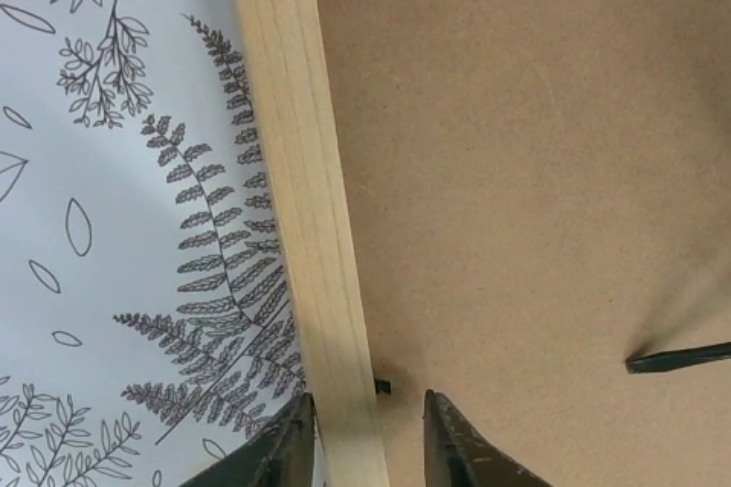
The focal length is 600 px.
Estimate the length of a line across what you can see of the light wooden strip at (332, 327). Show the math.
Physical size: about 1.5 cm
Edges: (299, 333), (364, 322)
Apparent size = sqrt((364 - 299)^2 + (333 - 322)^2) = 66 px
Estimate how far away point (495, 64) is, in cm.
13.7
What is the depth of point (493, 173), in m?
0.145
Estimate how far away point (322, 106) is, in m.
0.123
